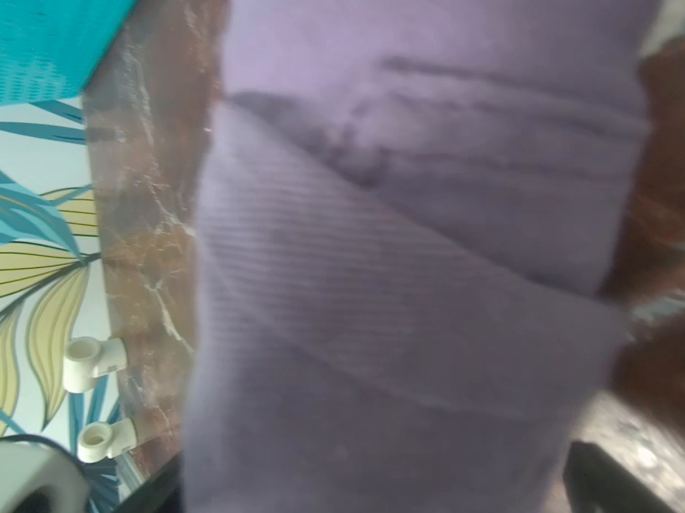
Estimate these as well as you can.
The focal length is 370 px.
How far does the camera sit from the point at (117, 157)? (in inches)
16.6 inches
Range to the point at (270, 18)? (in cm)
6.9 centimeters
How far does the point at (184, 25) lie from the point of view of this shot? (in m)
0.270 meters
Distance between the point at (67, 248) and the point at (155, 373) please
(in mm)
254 millimeters
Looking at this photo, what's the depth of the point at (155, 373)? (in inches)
16.7 inches
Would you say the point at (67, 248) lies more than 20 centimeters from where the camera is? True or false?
True
